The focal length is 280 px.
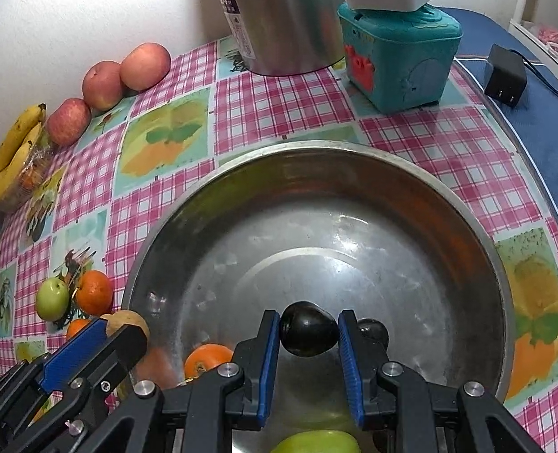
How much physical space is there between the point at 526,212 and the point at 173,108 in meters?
0.36

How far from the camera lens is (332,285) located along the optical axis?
164 millimetres

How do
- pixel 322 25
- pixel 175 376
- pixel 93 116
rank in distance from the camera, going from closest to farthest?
pixel 175 376 < pixel 322 25 < pixel 93 116

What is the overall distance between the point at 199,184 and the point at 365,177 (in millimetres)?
108

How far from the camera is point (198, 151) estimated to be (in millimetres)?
238

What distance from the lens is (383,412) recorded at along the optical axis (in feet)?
0.19

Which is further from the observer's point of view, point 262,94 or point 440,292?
point 262,94

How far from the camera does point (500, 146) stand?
172mm

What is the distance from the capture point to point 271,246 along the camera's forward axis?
184mm

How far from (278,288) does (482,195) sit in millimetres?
163

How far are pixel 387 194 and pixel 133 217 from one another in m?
0.21

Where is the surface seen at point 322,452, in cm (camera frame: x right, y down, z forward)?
(1.8, 11.0, 9.9)

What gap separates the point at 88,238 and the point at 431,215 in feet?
1.01

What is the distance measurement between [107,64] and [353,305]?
0.45m

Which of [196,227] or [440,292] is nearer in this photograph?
[440,292]

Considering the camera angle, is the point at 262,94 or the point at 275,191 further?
the point at 262,94

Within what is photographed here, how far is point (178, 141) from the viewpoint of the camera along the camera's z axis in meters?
0.25

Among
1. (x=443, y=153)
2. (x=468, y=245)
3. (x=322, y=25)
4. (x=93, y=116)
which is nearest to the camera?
(x=468, y=245)

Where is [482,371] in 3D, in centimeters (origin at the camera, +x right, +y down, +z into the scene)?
(10.8, 7.7, 10.2)

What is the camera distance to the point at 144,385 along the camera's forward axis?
6.6 cm

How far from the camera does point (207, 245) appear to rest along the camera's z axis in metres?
0.19

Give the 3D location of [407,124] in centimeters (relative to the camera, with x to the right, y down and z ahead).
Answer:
(10.5, -8.8, 20.1)

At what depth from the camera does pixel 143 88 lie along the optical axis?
0.32m
